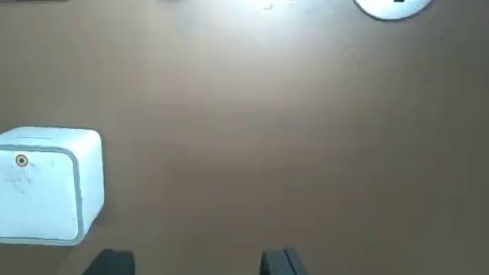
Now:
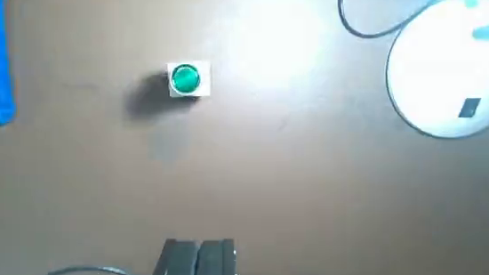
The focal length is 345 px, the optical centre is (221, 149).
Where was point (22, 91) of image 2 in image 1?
out of view
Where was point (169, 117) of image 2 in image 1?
out of view
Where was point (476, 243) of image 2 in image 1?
[404, 102]
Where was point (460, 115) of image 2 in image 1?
[395, 0]
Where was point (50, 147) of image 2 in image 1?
[105, 16]
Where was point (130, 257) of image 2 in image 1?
[159, 102]
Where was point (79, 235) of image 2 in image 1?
[124, 84]
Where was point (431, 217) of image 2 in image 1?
[373, 81]
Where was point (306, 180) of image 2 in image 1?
[285, 48]
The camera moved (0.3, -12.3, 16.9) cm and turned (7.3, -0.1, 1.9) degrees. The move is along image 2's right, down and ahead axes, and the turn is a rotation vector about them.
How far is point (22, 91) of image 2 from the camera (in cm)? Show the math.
In image 1: out of view, so can't triangulate
Depth by eye ~ 34.7 cm
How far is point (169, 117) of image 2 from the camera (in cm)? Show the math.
In image 1: out of view, so can't triangulate
Depth by eye ~ 35.6 cm
